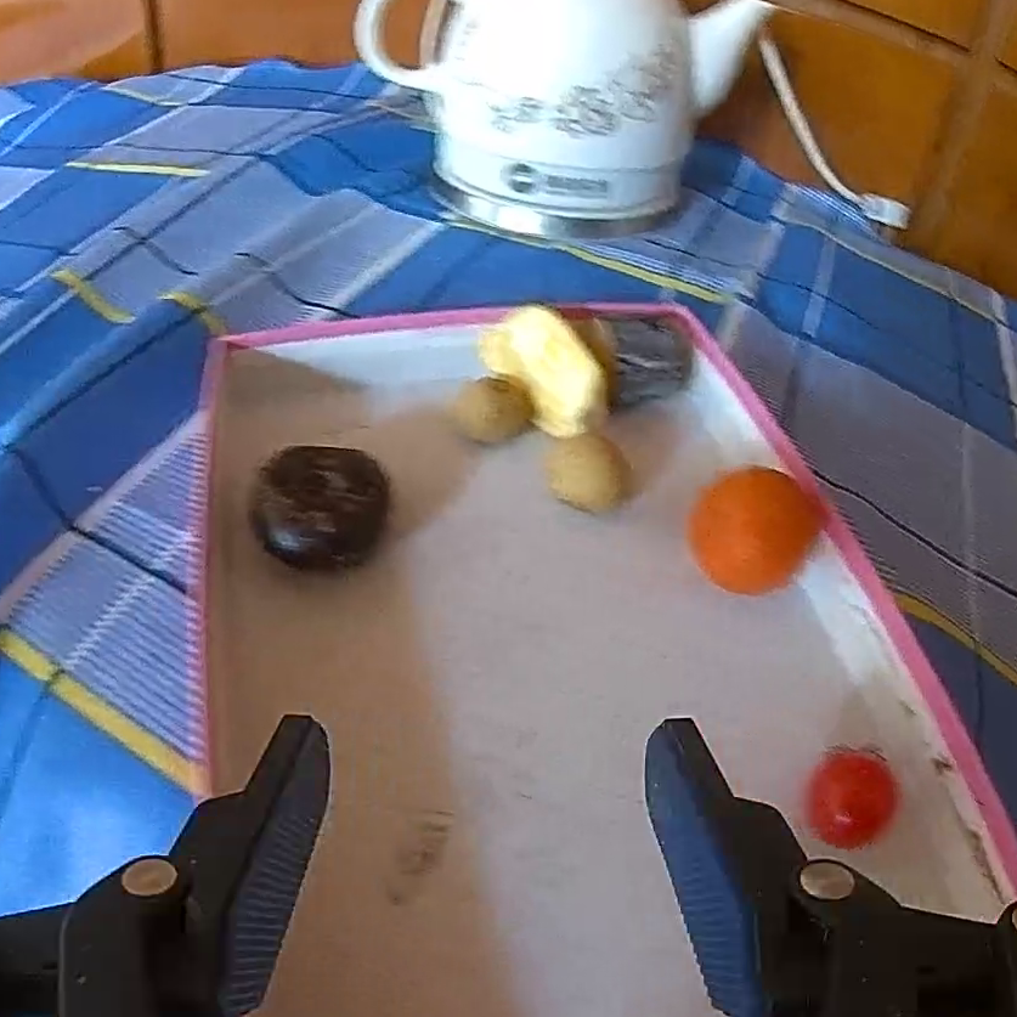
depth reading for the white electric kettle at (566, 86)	330 millimetres.
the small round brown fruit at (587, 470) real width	27 millimetres.
